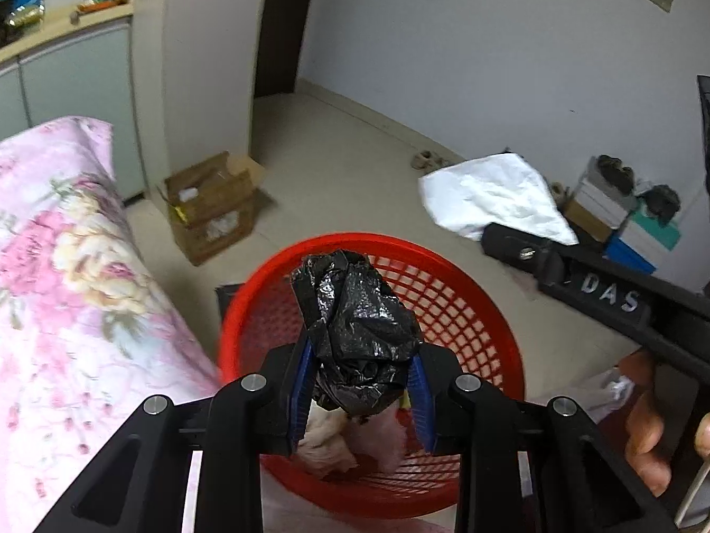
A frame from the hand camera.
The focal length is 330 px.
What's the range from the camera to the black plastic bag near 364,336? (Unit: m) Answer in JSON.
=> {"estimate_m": 0.095}
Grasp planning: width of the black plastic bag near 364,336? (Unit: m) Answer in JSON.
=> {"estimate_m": 0.034}
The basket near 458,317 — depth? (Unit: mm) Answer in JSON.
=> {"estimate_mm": 262}
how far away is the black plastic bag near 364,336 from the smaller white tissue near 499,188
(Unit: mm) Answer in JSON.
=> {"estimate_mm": 121}
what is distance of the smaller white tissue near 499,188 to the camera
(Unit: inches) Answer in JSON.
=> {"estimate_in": 6.6}
